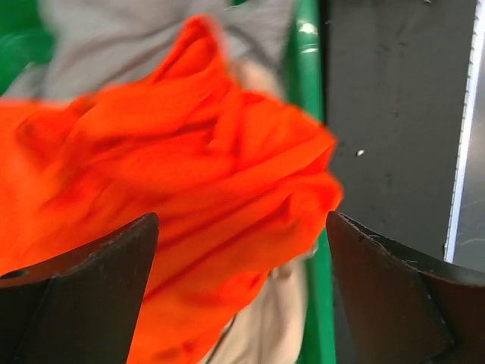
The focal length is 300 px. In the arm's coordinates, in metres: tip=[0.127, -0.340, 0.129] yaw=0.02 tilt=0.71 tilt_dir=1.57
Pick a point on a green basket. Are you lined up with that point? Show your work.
Green basket: at (26, 43)
Where the gripper would land if it went straight down: (241, 211)
Error right in the image ≈ -0.164 m
Error up in the image ≈ 0.113 m
Image right, in the arm's axes = (cos(yaw), sin(yaw)) = (cos(0.02), sin(0.02)) = (1.000, 0.020)
Image up, in the arm's axes = (-sin(yaw), cos(yaw)) = (-0.020, 1.000)
Move = error right × image right + error up × image up = -0.164 × (1.000, 0.020) + 0.113 × (-0.020, 1.000) = (-0.166, 0.110) m
Goal = tip + move = (0.127, -0.340) + (-0.166, 0.110) = (-0.039, -0.230) m
Distance to move = √((-0.166)² + 0.110²) = 0.199 m
Lined up (within 0.02 m)? 0.199 ≥ 0.02, so no
